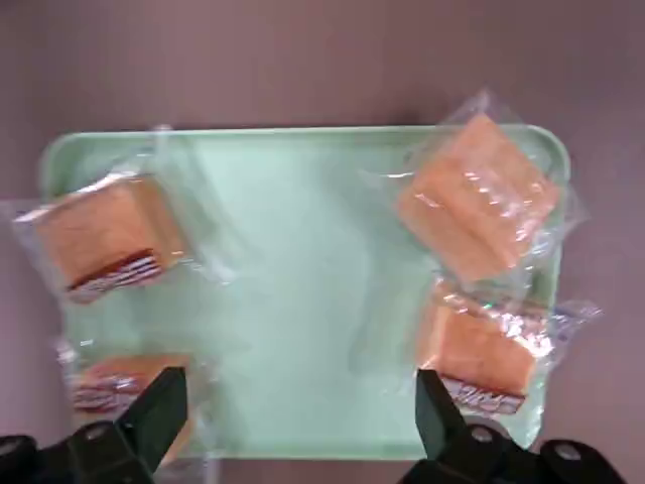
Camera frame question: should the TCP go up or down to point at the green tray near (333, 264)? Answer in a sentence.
As shown by the wrist cam, the gripper reaches the green tray near (333, 264) in aim by moving up.
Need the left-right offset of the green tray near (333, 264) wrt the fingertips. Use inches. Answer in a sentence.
Centering the tool tip on the green tray near (333, 264) calls for a sideways translation of 0.5 inches to the right.
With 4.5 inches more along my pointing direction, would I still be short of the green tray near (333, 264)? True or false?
true
